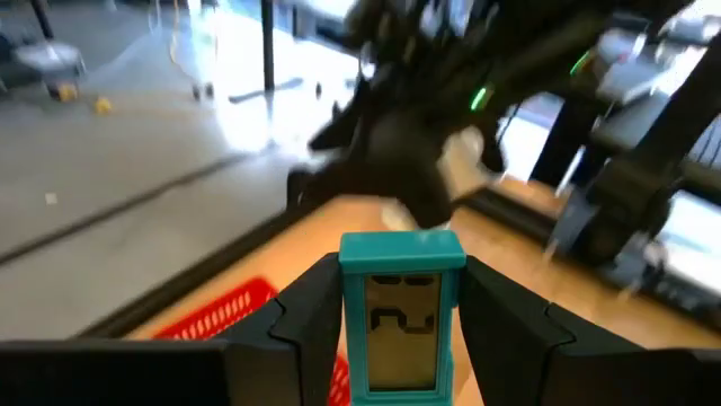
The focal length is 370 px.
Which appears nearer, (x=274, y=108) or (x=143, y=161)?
(x=143, y=161)

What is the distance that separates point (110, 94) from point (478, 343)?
10.241 ft

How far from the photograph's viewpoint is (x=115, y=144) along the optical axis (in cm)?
206.1

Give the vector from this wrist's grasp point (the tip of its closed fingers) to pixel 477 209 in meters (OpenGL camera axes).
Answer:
(0.175, 0.015, -0.486)

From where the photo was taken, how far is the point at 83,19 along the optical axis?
360.0 cm

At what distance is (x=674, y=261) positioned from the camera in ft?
1.760

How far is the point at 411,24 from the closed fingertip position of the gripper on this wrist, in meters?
0.151

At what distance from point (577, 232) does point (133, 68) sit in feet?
11.120

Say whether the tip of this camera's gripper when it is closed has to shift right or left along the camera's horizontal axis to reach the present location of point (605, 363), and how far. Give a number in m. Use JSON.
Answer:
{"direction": "right", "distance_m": 0.021}

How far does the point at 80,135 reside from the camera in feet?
6.827

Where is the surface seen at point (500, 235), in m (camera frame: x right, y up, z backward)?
(0.210, -0.044, -0.560)

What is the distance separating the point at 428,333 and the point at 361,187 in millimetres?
148

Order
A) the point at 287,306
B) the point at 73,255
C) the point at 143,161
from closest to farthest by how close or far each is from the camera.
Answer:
the point at 287,306
the point at 73,255
the point at 143,161

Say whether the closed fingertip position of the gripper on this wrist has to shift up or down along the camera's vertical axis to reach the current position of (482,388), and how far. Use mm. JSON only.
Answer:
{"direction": "down", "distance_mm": 23}

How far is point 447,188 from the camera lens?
0.638ft

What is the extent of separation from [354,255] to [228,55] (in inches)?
148.13

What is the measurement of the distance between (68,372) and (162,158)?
2.296 metres

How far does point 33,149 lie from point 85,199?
23.09 inches

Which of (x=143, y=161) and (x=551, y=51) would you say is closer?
(x=551, y=51)

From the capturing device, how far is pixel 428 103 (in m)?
0.225

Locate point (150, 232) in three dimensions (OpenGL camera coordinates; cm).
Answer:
(-93.1, -11.4, -157.9)

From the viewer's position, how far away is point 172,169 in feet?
6.434

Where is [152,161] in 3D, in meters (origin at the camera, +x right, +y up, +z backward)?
(-1.160, 0.247, -1.989)

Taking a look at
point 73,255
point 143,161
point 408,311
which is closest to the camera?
point 408,311

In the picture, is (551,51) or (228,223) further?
(228,223)

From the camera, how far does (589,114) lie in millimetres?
786

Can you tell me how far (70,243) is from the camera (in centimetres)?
147.9
